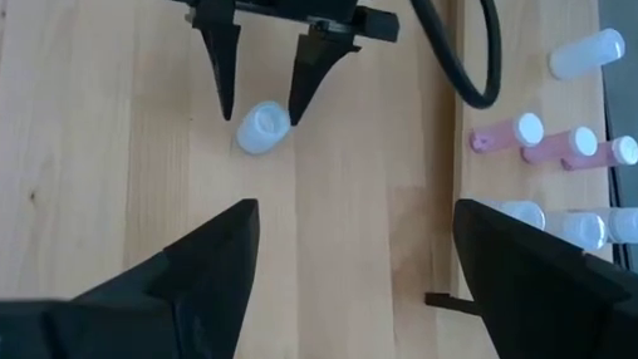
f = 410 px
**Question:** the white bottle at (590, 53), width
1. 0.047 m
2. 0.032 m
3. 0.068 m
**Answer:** 2.

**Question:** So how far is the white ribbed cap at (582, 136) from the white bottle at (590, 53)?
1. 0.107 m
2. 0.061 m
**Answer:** 1.

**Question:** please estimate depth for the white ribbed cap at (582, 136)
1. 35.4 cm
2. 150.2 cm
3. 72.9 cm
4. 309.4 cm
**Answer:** 1.

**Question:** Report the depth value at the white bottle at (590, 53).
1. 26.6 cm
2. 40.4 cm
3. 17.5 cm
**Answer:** 2.

